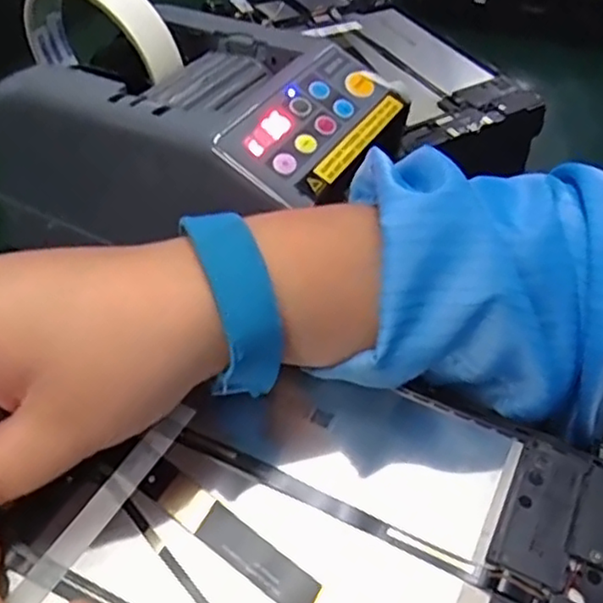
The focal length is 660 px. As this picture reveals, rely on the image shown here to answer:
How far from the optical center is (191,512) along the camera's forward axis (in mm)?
225

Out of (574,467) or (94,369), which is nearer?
(94,369)

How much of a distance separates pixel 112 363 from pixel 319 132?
145 mm

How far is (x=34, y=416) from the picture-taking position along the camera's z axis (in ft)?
0.617

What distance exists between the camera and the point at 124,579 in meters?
0.211

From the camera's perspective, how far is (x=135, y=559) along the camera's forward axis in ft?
0.705

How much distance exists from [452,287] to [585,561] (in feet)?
0.329

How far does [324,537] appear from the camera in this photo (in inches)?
8.62

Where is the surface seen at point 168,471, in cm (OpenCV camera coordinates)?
(-4.6, 5.9, 23.5)

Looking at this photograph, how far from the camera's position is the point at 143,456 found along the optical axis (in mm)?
239

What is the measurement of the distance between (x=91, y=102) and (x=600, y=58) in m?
0.528

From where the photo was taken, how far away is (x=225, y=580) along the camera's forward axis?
0.689 feet

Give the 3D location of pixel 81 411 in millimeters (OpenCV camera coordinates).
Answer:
(-61, 31, 192)

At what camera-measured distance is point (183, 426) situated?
0.248 metres

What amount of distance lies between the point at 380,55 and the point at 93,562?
15.81 inches

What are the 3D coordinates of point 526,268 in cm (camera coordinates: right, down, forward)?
(8.1, -1.2, 23.1)

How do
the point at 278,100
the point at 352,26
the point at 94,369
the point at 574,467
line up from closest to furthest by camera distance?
1. the point at 94,369
2. the point at 574,467
3. the point at 278,100
4. the point at 352,26

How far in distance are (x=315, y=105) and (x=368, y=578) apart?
19.6 cm

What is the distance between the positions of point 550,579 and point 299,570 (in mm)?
81

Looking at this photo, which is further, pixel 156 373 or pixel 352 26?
pixel 352 26

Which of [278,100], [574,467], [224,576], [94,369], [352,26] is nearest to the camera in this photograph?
[94,369]

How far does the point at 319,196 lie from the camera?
0.895 feet

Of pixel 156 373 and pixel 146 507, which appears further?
pixel 146 507
